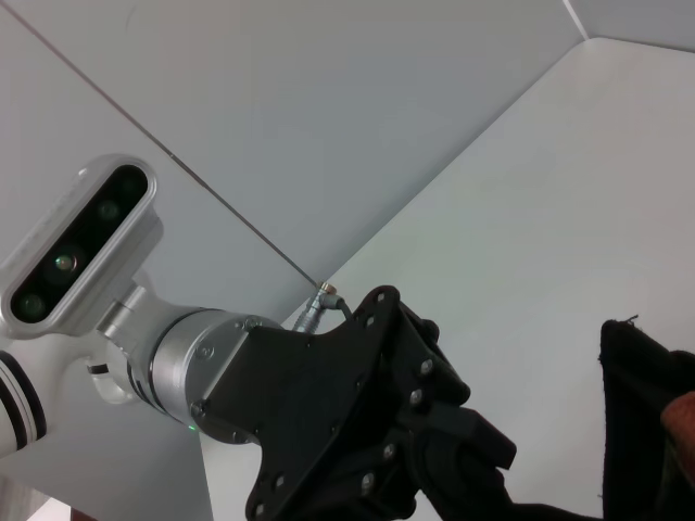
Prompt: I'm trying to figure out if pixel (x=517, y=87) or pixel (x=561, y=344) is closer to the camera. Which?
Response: pixel (x=561, y=344)

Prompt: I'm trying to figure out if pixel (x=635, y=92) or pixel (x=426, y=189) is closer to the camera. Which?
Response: pixel (x=635, y=92)

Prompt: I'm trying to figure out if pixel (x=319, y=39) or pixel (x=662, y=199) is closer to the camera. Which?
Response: pixel (x=662, y=199)

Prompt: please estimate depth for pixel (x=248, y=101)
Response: ~63.3 cm

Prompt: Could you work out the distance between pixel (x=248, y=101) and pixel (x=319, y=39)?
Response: ~9.0 cm

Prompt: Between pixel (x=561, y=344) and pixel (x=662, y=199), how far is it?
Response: ~14.1 cm

